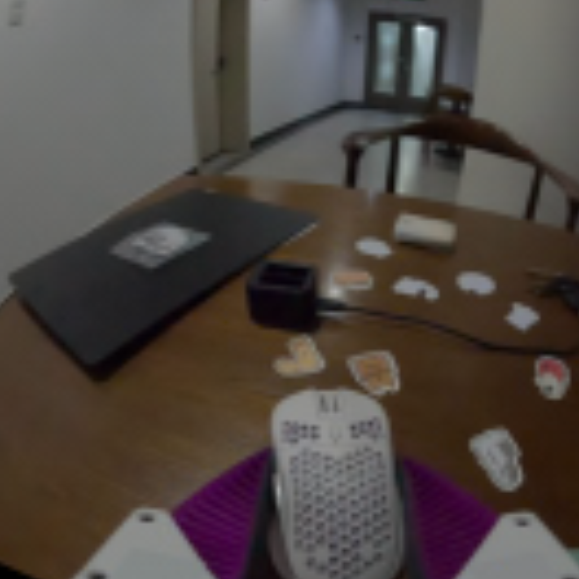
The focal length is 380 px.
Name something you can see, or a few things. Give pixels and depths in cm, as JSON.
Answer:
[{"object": "white card", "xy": [423, 234], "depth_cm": 40.8}, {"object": "mouse", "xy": [335, 493], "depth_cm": 13.0}, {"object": "black laptop", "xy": [151, 274], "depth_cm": 35.9}, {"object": "desk", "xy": [19, 427], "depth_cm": 21.4}, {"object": "dark box", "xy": [282, 296], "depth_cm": 29.1}]

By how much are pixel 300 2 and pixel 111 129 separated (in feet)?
10.886

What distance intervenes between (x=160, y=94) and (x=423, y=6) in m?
5.298

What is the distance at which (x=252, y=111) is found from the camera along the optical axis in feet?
12.047

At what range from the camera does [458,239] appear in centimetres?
43.4

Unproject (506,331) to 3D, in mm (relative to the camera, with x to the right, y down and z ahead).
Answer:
(183, 33, 288)

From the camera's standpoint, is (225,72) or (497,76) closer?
(497,76)

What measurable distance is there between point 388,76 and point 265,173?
13.848ft

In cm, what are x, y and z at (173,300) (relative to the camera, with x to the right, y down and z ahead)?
(-10.0, 0.8, 32.0)

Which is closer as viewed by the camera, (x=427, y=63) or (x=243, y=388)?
(x=243, y=388)

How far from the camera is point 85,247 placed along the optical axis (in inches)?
16.40

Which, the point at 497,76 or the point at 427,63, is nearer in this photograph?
the point at 497,76

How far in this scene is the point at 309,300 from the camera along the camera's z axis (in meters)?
0.295

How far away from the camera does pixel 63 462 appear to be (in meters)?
0.195

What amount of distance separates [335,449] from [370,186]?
312.3 centimetres

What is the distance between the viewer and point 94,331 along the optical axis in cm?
28.5

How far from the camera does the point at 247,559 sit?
0.264 ft

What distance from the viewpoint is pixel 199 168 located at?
311.9 centimetres
